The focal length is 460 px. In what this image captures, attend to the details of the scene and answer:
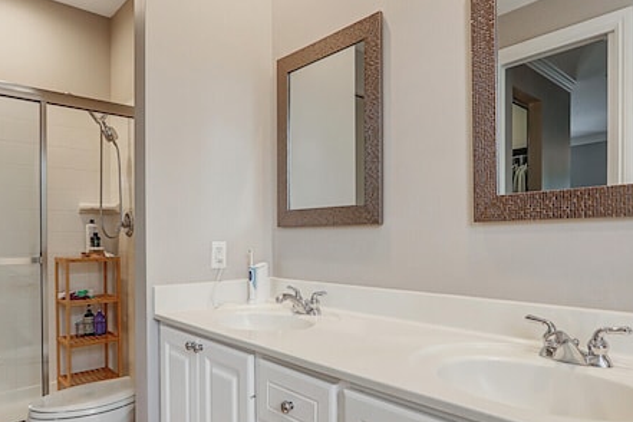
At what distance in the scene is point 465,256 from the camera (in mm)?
1400

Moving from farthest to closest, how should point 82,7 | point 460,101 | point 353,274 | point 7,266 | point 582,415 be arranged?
point 82,7 → point 7,266 → point 353,274 → point 460,101 → point 582,415

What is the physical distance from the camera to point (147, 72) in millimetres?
1794

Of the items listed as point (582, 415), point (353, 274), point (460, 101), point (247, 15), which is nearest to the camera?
point (582, 415)

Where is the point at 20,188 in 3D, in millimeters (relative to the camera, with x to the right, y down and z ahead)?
(-1732, -130, 2762)

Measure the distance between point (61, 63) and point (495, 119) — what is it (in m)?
3.06

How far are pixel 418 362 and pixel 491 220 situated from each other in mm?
501

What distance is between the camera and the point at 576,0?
1193 millimetres

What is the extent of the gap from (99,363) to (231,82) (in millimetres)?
2278

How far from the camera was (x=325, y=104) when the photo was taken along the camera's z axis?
1900 mm

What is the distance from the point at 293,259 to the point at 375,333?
28.1 inches

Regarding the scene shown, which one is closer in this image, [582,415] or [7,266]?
[582,415]

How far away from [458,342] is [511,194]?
1.43 ft

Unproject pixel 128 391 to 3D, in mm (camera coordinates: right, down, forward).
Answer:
(-851, 818, 2116)

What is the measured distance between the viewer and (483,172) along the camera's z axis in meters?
1.34

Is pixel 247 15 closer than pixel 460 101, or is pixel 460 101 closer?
pixel 460 101

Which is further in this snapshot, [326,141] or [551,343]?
[326,141]

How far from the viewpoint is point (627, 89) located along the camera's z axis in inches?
42.7

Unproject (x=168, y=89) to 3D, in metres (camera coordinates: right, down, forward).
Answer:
(-0.58, -0.48, 1.84)

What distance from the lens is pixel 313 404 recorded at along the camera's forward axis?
108 cm

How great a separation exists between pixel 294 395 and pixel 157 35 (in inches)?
56.6

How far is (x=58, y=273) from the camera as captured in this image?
3.11m

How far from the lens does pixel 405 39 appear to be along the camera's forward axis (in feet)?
5.21
